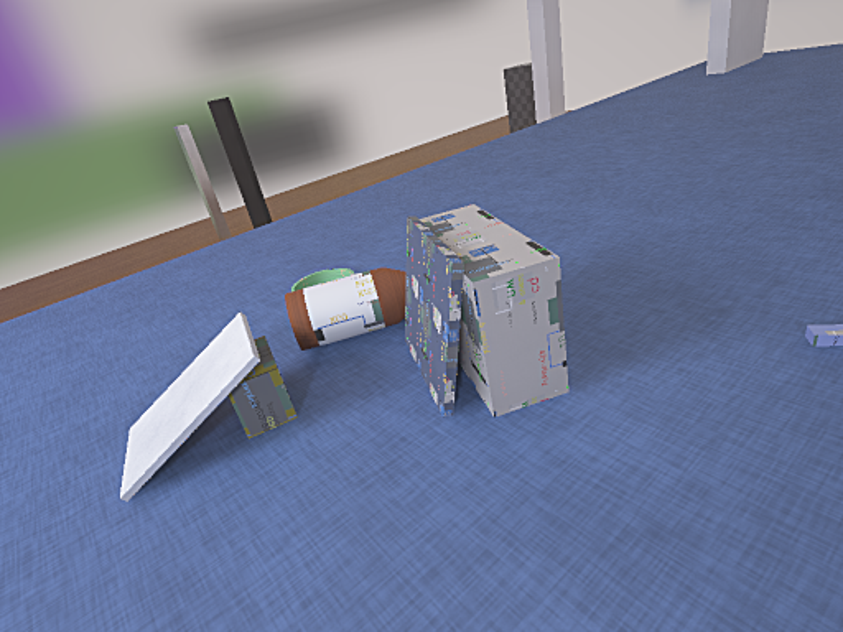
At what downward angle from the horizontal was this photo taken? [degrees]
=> 27
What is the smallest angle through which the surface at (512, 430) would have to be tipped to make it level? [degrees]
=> 0
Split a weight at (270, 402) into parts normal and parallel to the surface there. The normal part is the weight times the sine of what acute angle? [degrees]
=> 0
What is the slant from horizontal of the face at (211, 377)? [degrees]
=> 29
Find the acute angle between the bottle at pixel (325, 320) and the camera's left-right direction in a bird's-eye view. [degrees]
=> 13
